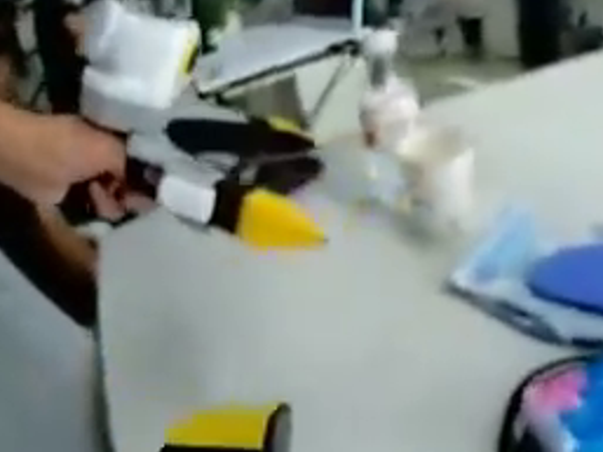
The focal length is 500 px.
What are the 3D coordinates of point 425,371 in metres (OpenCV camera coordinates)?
(0.074, 0.093, 0.301)

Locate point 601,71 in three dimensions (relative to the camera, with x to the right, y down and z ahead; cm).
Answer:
(54.3, -29.4, 77.0)

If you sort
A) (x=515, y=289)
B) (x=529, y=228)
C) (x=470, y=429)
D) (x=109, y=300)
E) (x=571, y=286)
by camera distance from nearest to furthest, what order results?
(x=470, y=429)
(x=571, y=286)
(x=515, y=289)
(x=529, y=228)
(x=109, y=300)

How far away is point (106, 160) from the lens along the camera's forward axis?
0.975ft

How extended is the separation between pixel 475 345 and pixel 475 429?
2.74 inches

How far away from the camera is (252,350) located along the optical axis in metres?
0.372

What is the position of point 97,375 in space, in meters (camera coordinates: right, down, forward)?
(-0.194, 0.130, 0.410)

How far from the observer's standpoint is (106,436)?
0.354m

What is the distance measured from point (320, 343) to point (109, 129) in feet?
0.670

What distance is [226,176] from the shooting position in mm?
292

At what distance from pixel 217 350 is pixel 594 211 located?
1.144ft

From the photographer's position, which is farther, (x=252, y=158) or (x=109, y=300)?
(x=109, y=300)

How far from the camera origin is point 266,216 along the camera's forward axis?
276 millimetres

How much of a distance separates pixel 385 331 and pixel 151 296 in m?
0.253

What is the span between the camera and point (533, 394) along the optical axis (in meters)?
0.214

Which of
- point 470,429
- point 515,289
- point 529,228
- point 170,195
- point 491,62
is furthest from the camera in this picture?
point 491,62

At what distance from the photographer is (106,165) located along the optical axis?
299mm

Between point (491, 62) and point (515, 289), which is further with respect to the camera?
point (491, 62)

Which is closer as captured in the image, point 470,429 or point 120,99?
point 470,429

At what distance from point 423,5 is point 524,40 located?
1.544 meters

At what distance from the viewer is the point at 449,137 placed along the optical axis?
43.2 centimetres

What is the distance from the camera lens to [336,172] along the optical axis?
24.76 inches

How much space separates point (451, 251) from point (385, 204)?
122 mm
